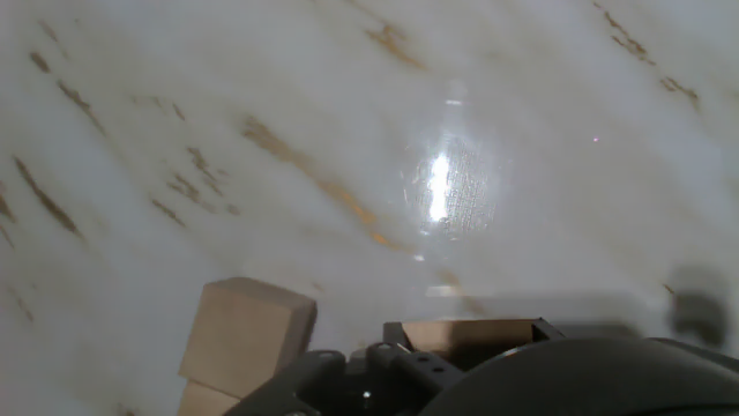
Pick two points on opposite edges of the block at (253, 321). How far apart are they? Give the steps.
True size ~ 6.1 cm
Endpoints: (231, 394), (265, 283)
Apparent size = sqrt((265 - 231)**2 + (394 - 283)**2) = 116 px
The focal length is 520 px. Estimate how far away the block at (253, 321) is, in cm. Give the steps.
Depth = focal length * true size / apparent size = 520 * 6.1 / 116 = 27.3 cm
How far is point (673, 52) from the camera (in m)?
0.292
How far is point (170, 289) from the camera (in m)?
0.323
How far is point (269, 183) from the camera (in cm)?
32.0
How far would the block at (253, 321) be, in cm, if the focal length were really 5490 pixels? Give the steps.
Depth = focal length * true size / apparent size = 5490 * 6.1 / 116 = 288.7 cm
